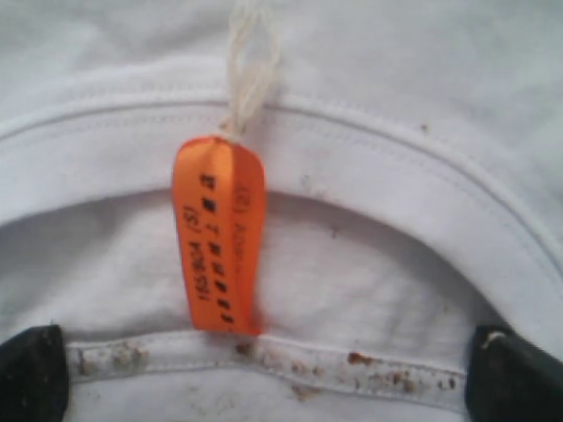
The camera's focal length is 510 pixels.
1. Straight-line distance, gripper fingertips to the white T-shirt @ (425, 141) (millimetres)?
60
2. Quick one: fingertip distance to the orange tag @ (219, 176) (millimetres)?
53
